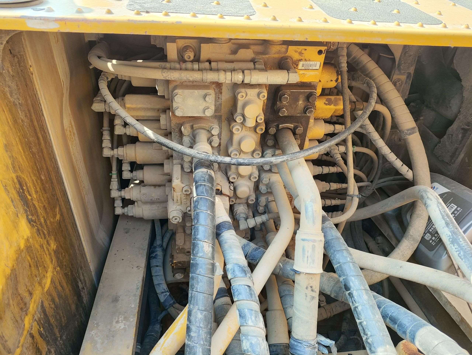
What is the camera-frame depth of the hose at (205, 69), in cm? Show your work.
Edges: (87, 56), (298, 76)
Physical size parallel to the image plane ~ 37.1 cm
Size in pixels = sqrt((298 - 87)**2 + (76 - 56)**2) = 212 px
Focal length ~ 340 px
Distance = focal length * physical size / size in pixels = 340 * 37.1 / 212 = 59.5 cm
